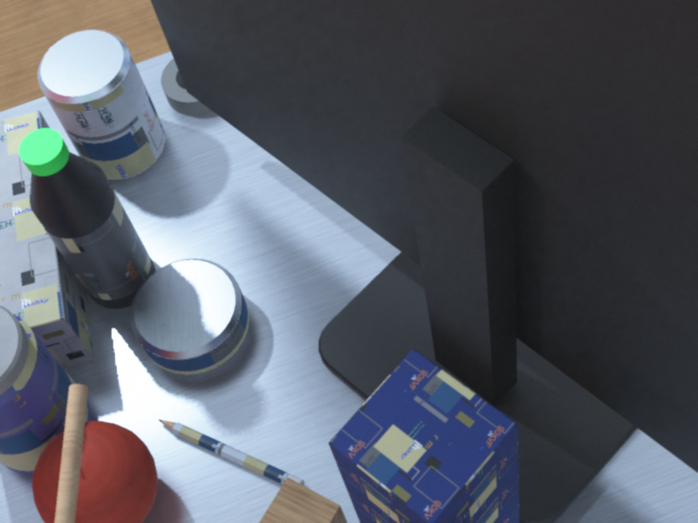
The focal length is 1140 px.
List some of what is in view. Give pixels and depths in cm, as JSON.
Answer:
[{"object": "bottle", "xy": [85, 220], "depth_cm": 78.9}, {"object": "monitor", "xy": [498, 195], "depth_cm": 58.7}, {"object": "can", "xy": [102, 102], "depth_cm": 87.0}]

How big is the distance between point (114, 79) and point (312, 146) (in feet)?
0.620

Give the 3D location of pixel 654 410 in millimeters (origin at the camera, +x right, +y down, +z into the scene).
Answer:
(180, 88, 670)

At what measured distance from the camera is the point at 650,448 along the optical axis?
77.8cm

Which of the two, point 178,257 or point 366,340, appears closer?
point 366,340

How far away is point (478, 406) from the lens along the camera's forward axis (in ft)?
1.922

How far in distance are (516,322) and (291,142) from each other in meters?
0.206

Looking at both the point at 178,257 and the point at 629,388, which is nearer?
the point at 629,388

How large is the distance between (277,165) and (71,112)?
0.563 feet

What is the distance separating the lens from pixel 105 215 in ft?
2.631

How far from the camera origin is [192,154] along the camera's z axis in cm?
96.0

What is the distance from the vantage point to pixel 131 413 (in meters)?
0.844

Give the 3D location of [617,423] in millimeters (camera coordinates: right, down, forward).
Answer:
(184, 111, 780)

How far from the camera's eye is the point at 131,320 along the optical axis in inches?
33.37

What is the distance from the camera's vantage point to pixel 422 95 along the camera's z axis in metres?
0.602

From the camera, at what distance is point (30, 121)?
91.2 cm

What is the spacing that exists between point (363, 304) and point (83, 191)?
0.221 meters
